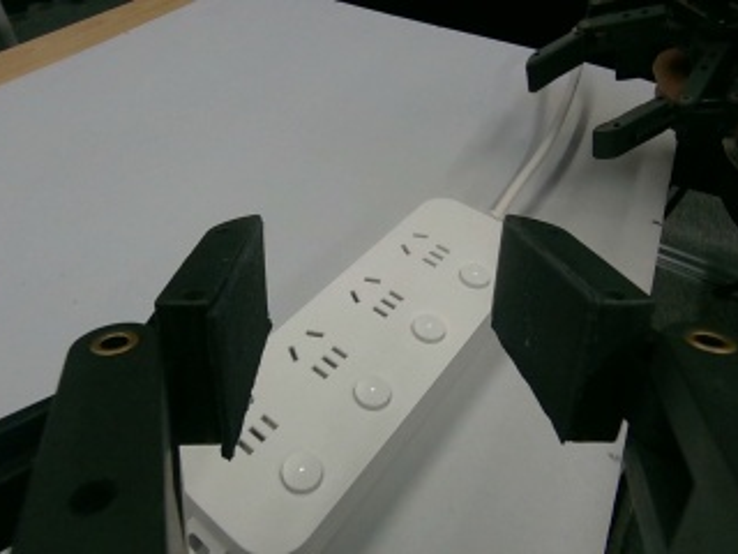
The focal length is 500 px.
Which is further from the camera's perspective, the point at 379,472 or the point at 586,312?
the point at 379,472

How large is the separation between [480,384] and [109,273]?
0.211m

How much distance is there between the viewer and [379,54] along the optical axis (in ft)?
1.623

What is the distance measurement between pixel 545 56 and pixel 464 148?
0.281 feet

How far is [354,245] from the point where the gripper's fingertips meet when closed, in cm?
19.8

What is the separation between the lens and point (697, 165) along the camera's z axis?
40.4 cm

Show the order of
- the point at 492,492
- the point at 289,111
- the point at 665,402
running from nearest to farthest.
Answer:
the point at 665,402, the point at 492,492, the point at 289,111

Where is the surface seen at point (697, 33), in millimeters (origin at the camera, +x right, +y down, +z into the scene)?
(188, -140, 293)

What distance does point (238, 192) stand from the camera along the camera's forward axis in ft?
1.096

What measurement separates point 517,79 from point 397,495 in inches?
15.86

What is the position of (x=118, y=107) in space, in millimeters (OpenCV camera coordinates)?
(-206, -139, 402)

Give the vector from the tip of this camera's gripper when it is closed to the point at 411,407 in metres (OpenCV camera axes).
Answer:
(0.017, 0.056, 0.092)

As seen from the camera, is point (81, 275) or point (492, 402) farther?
point (81, 275)

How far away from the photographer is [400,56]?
1.622ft

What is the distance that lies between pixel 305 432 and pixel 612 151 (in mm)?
228

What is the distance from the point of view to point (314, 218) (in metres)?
0.320

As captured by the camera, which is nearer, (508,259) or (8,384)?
(508,259)

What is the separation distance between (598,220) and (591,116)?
14.2 cm

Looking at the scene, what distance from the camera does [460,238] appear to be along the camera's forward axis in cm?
26.8

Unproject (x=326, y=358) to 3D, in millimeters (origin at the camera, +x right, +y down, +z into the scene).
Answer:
(-18, 35, 212)

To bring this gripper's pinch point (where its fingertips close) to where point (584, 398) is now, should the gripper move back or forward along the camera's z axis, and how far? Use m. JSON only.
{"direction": "back", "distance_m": 0.025}

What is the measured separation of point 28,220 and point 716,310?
1375mm

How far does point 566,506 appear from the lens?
0.681ft

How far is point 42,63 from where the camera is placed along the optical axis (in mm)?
455

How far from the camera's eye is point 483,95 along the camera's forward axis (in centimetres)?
44.6

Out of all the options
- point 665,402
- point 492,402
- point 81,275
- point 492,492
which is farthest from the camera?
point 81,275

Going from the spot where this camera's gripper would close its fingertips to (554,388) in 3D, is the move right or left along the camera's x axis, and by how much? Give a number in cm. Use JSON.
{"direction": "right", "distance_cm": 3.2}
